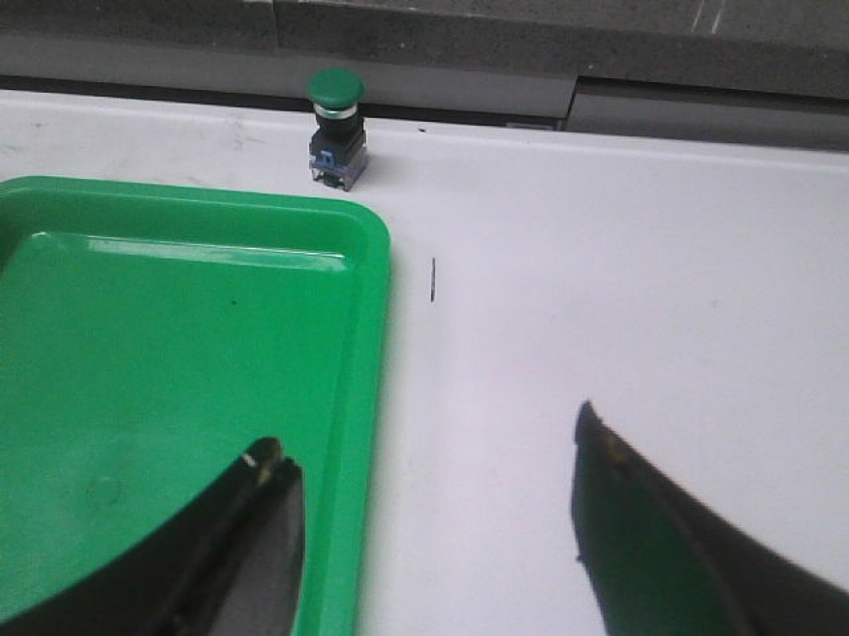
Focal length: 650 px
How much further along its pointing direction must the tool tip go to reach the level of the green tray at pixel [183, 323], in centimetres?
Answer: 26 cm forward.
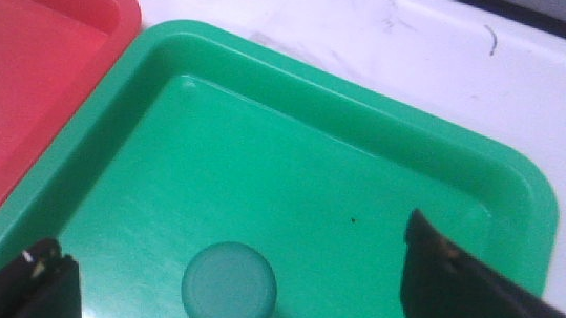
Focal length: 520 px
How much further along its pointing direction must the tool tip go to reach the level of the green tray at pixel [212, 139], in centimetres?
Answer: 20 cm forward.
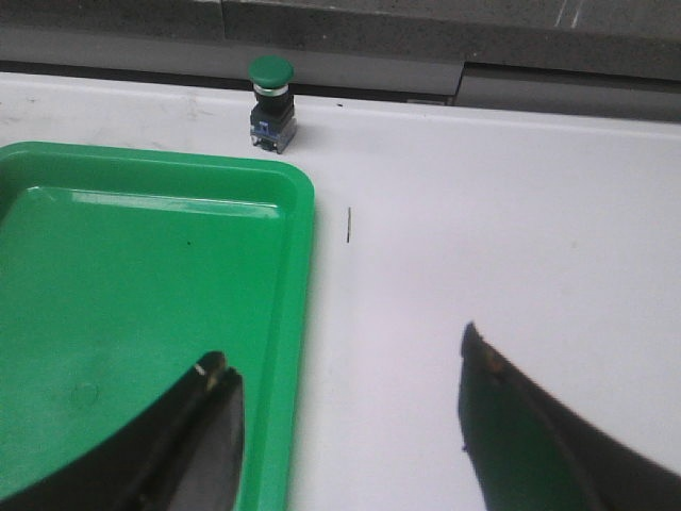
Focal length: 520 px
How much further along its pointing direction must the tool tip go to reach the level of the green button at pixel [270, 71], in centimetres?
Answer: 35 cm forward.
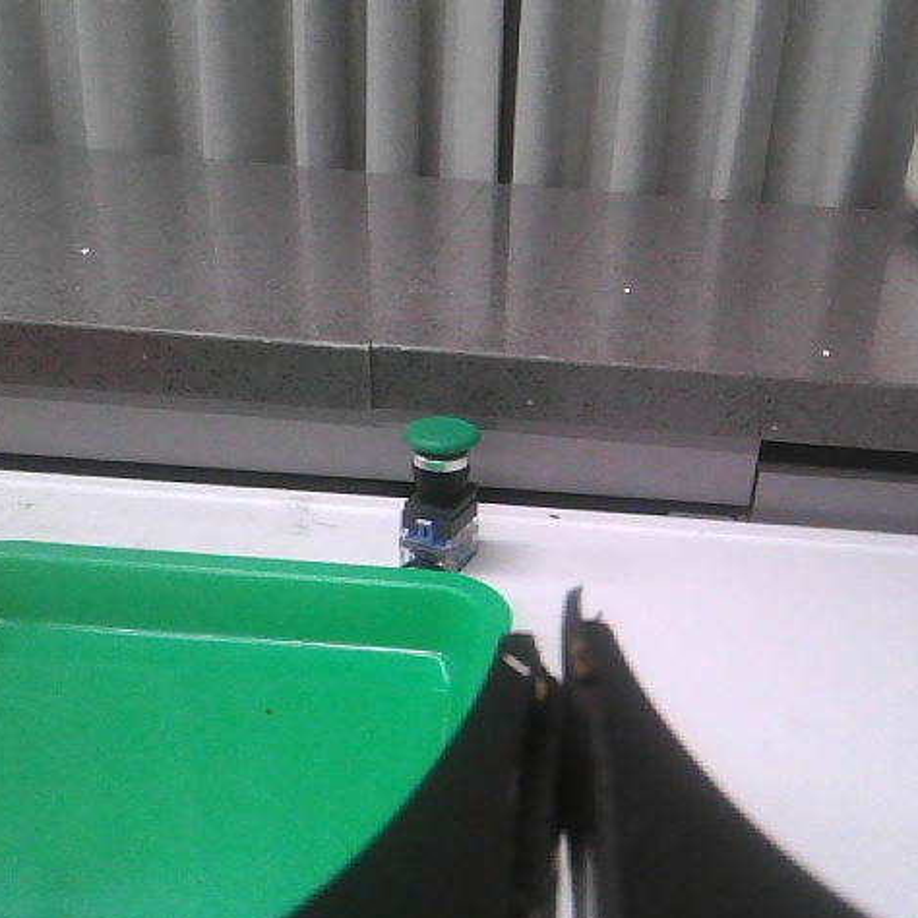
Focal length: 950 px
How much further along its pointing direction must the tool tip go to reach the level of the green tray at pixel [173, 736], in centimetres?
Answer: 21 cm forward.
